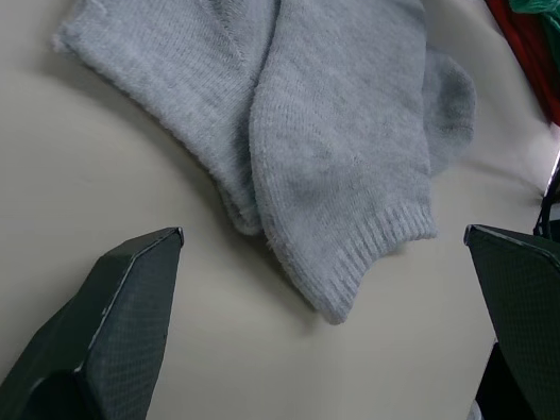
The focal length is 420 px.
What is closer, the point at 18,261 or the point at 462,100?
the point at 18,261

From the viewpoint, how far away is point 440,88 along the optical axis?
205 millimetres

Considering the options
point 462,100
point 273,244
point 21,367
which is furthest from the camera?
point 462,100

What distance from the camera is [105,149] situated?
95 mm

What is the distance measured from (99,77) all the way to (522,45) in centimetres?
32.0

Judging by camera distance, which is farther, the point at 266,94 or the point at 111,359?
the point at 266,94

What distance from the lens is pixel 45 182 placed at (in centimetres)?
8.7

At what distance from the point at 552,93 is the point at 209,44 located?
31.3cm

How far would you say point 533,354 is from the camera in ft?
0.243

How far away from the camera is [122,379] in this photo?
65 millimetres

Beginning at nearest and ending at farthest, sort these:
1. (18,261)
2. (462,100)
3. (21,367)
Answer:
1. (21,367)
2. (18,261)
3. (462,100)

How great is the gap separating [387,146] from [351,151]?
2.3 centimetres

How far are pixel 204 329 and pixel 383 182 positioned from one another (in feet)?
0.276

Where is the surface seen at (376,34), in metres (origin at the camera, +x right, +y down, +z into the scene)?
(0.040, -0.073, 0.173)

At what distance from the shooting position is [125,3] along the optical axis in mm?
103

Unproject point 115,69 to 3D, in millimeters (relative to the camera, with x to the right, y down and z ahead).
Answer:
(-39, -33, 98)

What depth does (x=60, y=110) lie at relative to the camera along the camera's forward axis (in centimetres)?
9.1

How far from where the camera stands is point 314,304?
0.399 feet

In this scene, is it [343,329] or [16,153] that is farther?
[343,329]

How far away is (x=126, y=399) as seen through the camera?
2.59 inches

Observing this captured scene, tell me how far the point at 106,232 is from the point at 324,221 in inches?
2.44

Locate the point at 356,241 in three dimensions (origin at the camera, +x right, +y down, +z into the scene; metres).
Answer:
(0.025, 0.010, 0.135)

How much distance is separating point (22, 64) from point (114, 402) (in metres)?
0.072
